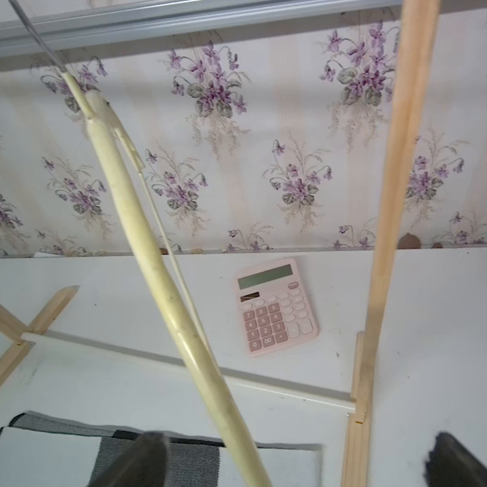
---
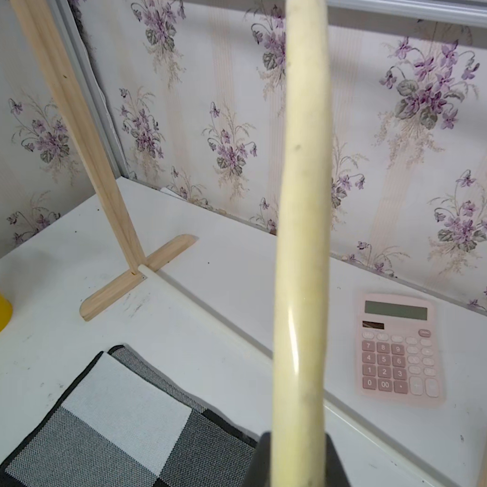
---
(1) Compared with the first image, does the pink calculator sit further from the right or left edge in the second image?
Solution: left
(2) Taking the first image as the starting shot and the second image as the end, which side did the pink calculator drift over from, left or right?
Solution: left
